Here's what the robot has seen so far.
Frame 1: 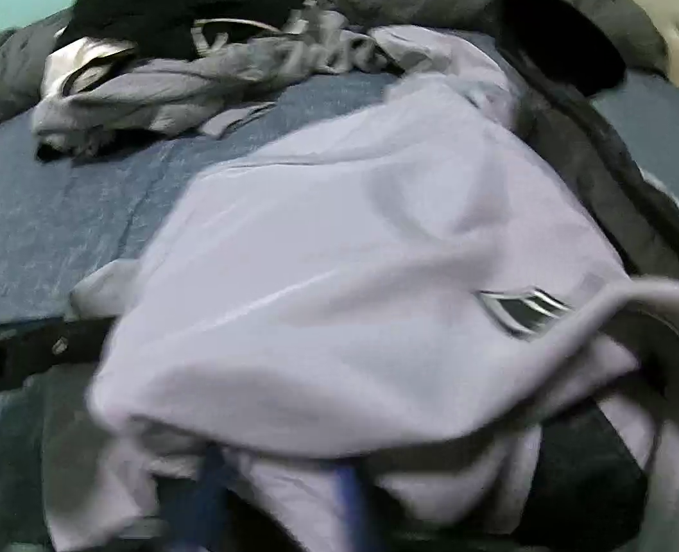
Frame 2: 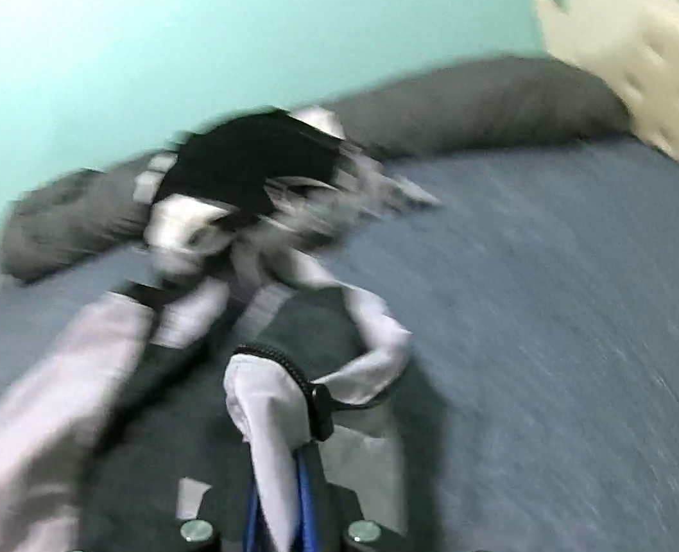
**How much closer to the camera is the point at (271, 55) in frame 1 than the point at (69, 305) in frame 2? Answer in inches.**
11 inches

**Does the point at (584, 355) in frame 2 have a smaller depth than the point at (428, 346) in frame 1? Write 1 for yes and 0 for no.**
0

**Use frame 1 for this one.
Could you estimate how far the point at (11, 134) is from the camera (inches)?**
20 inches

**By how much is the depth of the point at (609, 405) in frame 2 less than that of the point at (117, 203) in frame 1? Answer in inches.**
2 inches

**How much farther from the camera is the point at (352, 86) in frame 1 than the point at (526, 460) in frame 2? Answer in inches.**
8 inches

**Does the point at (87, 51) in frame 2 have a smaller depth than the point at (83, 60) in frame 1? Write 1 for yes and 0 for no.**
0

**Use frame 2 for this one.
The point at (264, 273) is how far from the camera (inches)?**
19 inches

